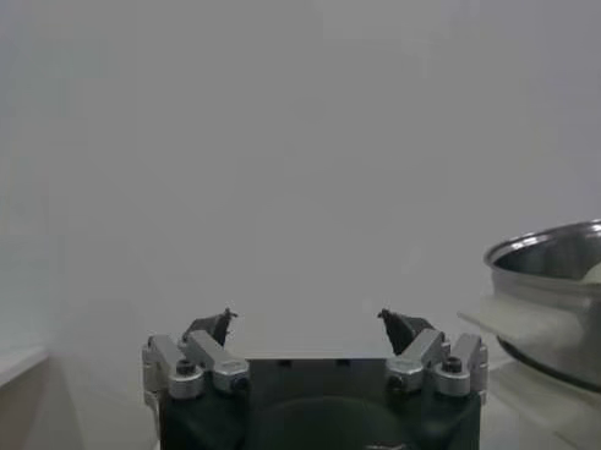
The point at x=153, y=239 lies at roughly 0.61 m from the camera.
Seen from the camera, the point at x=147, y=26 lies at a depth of 0.58 m.
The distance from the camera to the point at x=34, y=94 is 0.58 m.
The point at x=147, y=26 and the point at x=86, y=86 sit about 0.13 m from each other.
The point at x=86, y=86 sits 0.58 m from the camera.
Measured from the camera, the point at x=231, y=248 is 0.62 m away.
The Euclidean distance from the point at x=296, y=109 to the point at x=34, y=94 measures 0.39 m.
